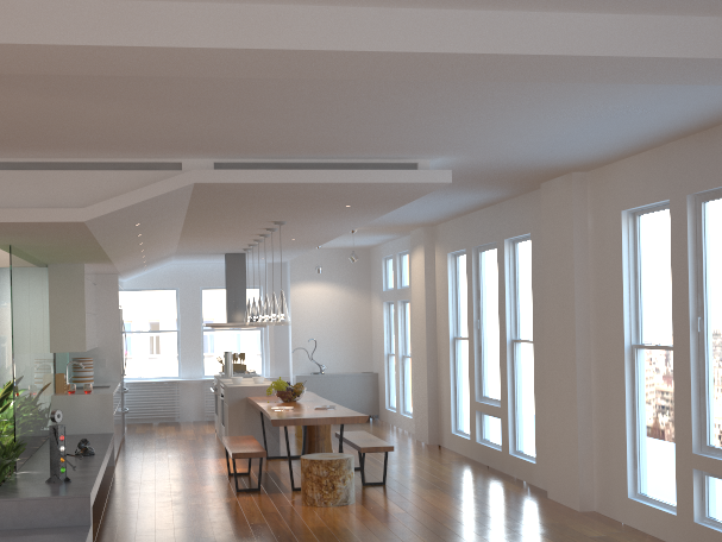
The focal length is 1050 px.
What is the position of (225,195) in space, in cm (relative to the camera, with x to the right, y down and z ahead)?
(-102, -56, 791)

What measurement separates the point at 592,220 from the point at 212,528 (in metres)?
3.82

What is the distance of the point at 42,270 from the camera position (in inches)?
437

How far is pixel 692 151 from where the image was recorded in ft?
22.5

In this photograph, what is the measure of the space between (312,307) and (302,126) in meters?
10.7

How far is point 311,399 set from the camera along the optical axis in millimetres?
11494

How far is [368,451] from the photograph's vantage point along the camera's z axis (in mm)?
9724

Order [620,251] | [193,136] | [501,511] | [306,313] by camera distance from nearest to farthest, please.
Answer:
[193,136] → [620,251] → [501,511] → [306,313]

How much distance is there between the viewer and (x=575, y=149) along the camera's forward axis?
288 inches

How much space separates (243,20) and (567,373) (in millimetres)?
5278

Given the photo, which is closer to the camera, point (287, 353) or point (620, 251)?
point (620, 251)

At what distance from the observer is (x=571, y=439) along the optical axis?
335 inches

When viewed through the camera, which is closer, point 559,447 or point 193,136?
point 193,136

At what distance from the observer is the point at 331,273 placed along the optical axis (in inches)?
662

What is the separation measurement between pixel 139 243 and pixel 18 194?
10.9 ft

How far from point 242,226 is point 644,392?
4.48m

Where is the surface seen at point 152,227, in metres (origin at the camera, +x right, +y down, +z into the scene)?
(-1.83, -0.38, 9.27)

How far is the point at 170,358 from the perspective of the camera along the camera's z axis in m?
16.9

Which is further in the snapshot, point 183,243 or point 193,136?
point 183,243

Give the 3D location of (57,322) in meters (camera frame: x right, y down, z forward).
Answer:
(-3.36, 0.57, 11.59)

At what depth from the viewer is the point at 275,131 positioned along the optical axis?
6.32 meters

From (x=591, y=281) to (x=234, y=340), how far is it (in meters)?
9.59

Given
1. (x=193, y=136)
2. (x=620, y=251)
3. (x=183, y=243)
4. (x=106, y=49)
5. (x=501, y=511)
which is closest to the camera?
(x=106, y=49)
